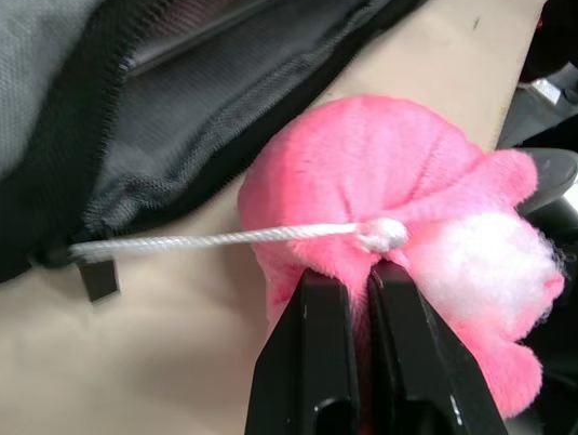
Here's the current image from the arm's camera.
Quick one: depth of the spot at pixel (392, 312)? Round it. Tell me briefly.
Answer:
3 inches from the camera.
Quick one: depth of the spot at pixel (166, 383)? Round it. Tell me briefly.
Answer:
4 inches from the camera.
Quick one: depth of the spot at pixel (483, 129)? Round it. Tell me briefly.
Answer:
8 inches from the camera.
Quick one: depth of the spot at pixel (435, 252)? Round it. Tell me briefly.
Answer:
4 inches from the camera.
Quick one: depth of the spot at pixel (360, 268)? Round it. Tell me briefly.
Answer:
3 inches from the camera.
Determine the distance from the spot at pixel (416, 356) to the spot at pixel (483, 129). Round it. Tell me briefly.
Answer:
Close to 7 inches.
